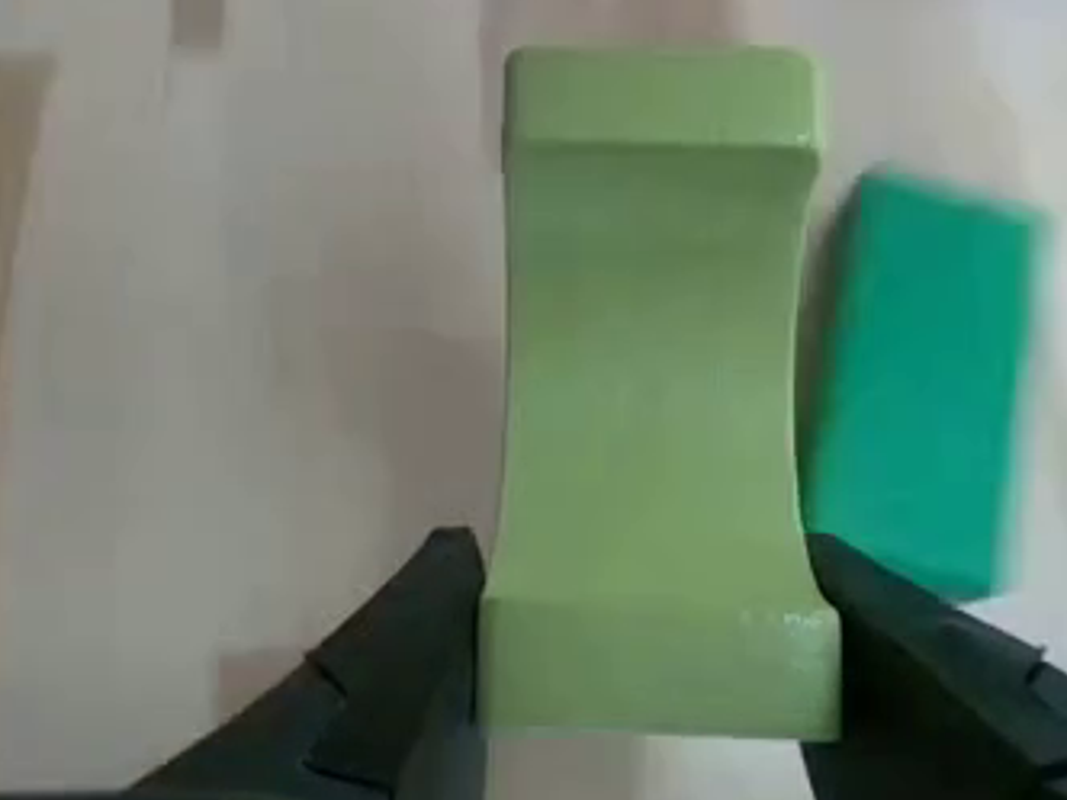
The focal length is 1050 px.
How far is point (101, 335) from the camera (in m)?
0.159
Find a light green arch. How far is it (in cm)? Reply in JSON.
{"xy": [657, 393], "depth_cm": 9.6}
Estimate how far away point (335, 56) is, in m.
0.177
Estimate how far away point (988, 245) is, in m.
0.158
